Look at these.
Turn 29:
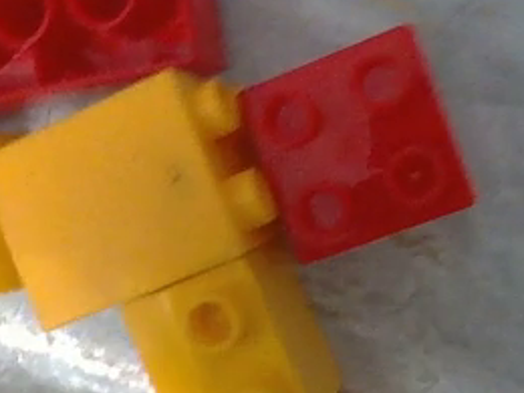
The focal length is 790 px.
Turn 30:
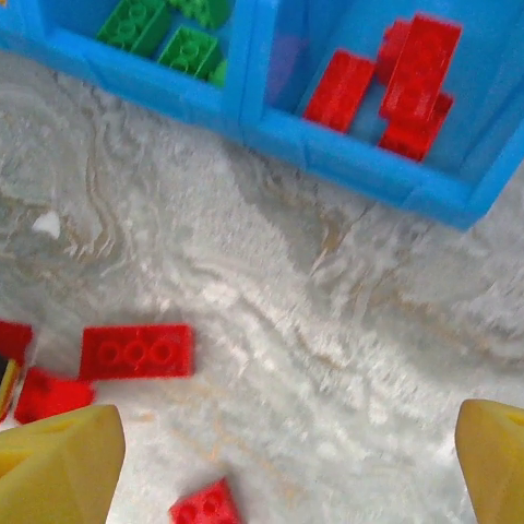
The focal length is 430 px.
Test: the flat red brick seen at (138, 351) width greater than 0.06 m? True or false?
false
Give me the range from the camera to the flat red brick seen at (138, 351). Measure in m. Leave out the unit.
0.256
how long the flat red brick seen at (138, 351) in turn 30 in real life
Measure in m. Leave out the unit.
0.067
